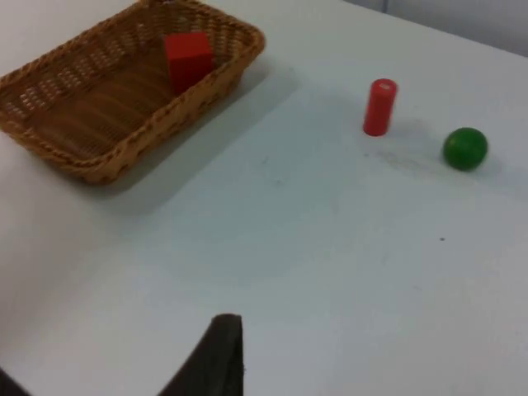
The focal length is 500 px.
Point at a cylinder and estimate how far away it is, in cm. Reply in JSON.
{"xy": [384, 90], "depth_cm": 53.2}
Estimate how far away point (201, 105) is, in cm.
57.8
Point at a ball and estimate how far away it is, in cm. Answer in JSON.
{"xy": [466, 143], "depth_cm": 51.3}
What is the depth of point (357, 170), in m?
0.54
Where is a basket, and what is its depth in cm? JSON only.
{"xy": [92, 105], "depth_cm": 60.2}
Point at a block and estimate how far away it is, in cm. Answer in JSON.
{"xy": [187, 49], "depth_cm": 57.7}
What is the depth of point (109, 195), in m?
0.52
